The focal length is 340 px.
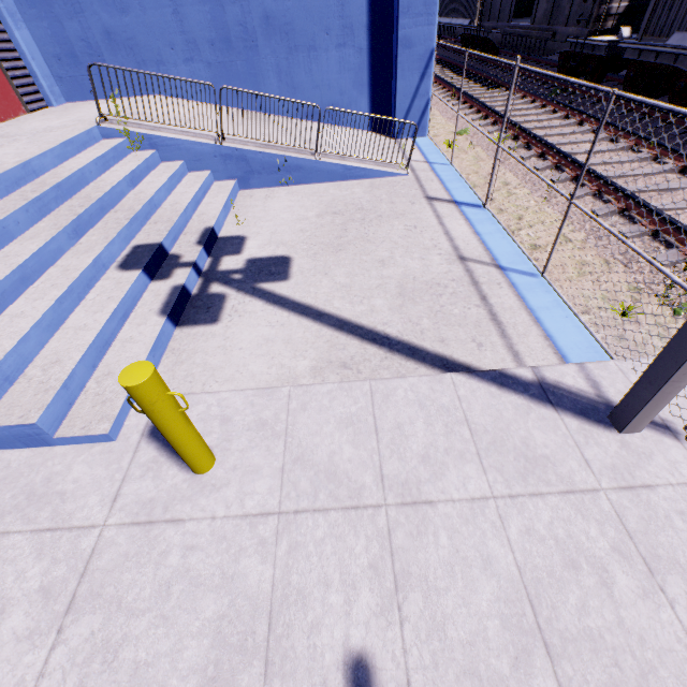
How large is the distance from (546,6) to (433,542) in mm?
19396

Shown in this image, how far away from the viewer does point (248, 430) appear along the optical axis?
319 cm

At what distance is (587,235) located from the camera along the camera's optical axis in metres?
5.52

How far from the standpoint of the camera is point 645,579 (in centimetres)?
219

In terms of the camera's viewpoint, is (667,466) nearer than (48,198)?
Yes

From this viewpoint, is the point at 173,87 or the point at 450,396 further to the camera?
the point at 173,87

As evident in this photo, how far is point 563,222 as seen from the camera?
4.18 m

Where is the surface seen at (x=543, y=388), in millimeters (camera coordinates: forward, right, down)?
(3299, 1923, 428)

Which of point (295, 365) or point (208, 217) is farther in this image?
point (208, 217)

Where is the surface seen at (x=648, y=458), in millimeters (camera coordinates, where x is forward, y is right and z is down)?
(2740, 2436, 921)

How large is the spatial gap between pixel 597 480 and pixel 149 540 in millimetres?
3432

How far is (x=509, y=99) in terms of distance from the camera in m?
5.22

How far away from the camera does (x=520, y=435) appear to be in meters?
2.96

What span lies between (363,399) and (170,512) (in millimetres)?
1858

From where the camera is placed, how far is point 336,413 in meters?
3.25

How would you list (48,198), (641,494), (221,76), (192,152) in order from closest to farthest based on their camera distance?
1. (641,494)
2. (48,198)
3. (192,152)
4. (221,76)

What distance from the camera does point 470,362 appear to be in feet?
12.2

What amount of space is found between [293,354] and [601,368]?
320cm

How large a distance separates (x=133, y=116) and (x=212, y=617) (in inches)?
380

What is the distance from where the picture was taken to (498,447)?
2.90 meters

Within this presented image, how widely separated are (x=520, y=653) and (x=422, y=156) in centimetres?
952

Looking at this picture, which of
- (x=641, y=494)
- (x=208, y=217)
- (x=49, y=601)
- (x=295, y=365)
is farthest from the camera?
(x=208, y=217)

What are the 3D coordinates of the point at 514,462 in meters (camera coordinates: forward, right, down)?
(2.80, 1.40, 0.97)
